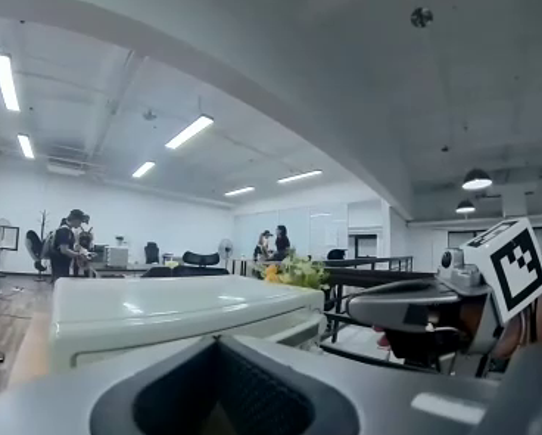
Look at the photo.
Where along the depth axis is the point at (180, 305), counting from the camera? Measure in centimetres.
Maybe 23 centimeters.
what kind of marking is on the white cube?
it has a blocky black and white square pattern, like a fiducial marker.
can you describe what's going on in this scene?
it's a wide view of a bright, open office-like room with white walls and long ceiling lights. a few people are in the background, some on the left and a couple near the middle, with desks and chairs around. up close there's a shiny pale surface, some yellow flowers behind it, and a cube with a printed marker on the right.
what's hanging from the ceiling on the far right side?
dome-shaped pendant lamps
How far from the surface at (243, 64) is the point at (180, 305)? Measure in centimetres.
Around 151 centimeters, point to point.
